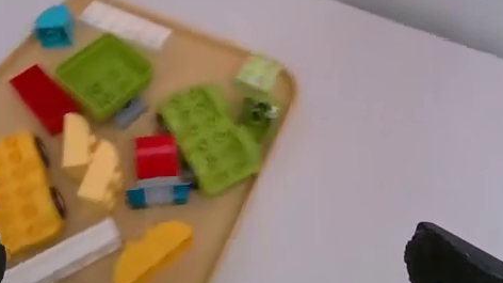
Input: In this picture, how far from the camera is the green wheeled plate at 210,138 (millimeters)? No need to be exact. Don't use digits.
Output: Three hundred forty millimetres.
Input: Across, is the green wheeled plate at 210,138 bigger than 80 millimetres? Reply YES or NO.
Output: NO.
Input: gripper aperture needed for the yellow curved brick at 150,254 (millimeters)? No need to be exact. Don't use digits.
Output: Twenty-four millimetres.
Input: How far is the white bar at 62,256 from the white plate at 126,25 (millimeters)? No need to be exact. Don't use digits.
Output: Two hundred forty-one millimetres.
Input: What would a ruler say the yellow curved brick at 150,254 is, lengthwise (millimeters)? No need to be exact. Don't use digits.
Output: Sixty millimetres.
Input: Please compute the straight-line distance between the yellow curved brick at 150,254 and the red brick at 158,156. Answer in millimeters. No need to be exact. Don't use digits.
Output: Seventy-six millimetres.
